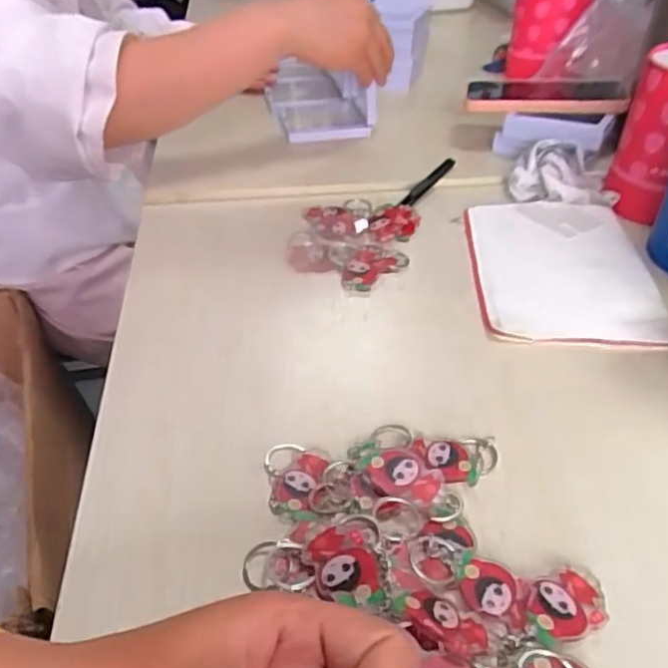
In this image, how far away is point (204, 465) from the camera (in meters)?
0.368

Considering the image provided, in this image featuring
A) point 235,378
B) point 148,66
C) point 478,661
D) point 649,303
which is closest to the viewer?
point 478,661

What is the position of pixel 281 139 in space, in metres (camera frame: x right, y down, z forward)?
(-0.059, -0.213, 0.722)

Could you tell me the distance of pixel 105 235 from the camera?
2.644ft

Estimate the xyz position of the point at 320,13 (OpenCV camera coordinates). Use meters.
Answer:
(-0.013, -0.290, 0.603)

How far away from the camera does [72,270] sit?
0.781 meters

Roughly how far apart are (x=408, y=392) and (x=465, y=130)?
429 mm

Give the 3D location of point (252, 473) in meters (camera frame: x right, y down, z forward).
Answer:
(-0.046, 0.079, 0.361)

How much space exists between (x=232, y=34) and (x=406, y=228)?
22.0cm

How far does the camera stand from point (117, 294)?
80.2 centimetres

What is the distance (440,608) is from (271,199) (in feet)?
1.394

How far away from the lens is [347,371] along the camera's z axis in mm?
426

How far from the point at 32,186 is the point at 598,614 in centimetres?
72.2

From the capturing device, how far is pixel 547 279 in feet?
1.637

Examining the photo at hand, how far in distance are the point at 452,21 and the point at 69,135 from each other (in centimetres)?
82.9

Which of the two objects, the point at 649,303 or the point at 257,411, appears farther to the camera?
the point at 649,303

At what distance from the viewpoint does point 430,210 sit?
59.7 centimetres

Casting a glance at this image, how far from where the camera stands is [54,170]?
583 mm

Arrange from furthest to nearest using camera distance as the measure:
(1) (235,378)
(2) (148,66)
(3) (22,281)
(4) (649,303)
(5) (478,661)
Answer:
(3) (22,281) > (2) (148,66) > (4) (649,303) > (1) (235,378) > (5) (478,661)

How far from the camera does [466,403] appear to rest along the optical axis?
1.327ft

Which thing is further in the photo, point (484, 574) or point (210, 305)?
point (210, 305)

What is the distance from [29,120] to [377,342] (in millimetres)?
365

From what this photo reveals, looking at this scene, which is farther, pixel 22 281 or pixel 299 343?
pixel 22 281
